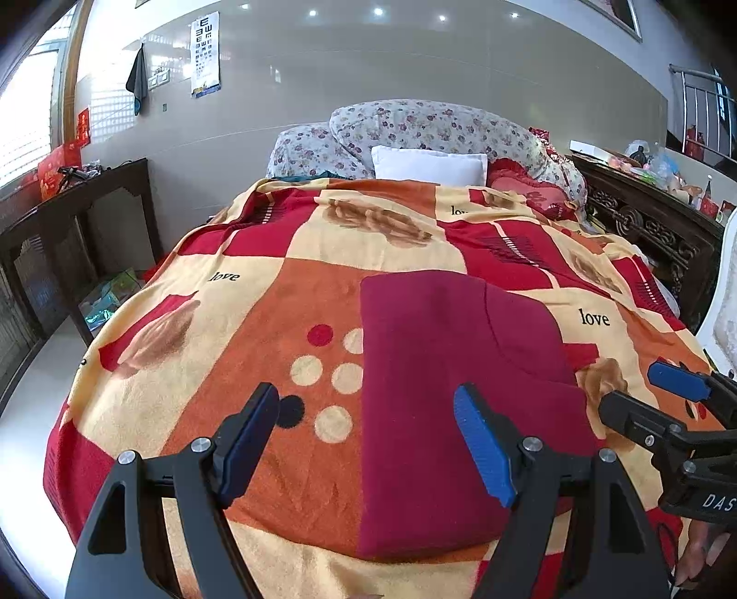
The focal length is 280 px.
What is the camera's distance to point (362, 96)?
3.340 feet

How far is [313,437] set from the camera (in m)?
0.212

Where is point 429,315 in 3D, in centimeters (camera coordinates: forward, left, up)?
(24.1, -5.4, -0.4)

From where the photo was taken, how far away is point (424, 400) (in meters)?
0.184

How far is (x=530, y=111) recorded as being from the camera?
3.237 ft

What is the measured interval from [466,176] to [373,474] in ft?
3.075

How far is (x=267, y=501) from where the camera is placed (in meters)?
0.164

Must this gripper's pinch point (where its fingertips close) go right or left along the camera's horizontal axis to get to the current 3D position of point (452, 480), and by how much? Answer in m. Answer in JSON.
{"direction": "right", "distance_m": 0.050}

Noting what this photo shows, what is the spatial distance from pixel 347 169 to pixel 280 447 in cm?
93.8

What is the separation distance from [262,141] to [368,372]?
137.5 centimetres

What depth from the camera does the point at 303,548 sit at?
0.449ft

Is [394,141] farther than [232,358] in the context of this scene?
Yes

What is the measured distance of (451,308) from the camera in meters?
0.253

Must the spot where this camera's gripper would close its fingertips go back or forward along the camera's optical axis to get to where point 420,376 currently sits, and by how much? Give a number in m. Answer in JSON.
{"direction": "forward", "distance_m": 0.068}

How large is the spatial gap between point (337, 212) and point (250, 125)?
1.079 metres

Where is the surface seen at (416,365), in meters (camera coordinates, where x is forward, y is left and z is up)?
(0.206, -0.036, -0.040)

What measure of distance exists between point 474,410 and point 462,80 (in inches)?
57.21

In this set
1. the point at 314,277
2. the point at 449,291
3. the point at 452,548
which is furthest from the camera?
the point at 314,277

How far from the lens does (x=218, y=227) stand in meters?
0.481

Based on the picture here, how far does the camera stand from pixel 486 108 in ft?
3.321

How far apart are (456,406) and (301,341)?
21.4cm

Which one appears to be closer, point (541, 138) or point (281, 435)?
point (281, 435)

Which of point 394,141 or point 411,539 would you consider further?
point 394,141

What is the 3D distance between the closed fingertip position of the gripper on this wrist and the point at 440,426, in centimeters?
7.2

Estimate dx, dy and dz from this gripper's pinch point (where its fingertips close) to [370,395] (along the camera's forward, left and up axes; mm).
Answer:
(64, -2, -25)

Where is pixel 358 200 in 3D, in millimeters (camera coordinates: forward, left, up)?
(526, 17, 215)

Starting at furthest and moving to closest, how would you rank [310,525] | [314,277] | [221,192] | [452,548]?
[221,192] → [314,277] → [310,525] → [452,548]
